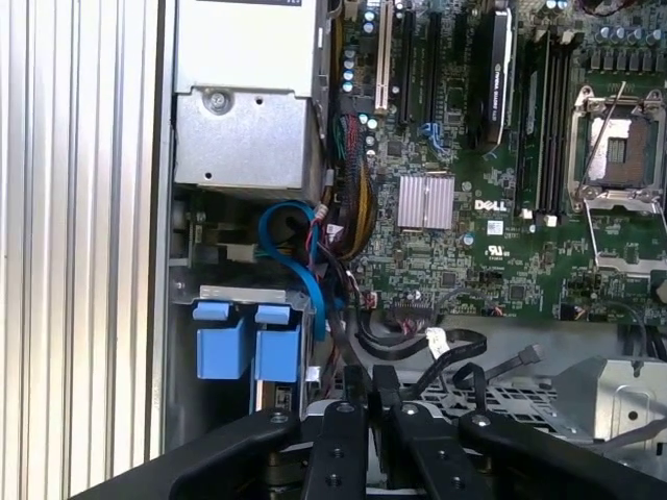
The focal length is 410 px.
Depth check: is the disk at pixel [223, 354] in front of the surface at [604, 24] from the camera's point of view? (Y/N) Y
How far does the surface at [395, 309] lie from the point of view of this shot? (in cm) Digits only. 34.0
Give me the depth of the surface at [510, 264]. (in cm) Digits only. 34.0
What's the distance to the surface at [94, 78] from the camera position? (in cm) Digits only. 35.8
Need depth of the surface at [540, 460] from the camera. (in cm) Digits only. 9.3
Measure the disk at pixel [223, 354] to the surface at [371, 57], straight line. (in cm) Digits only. 25.6
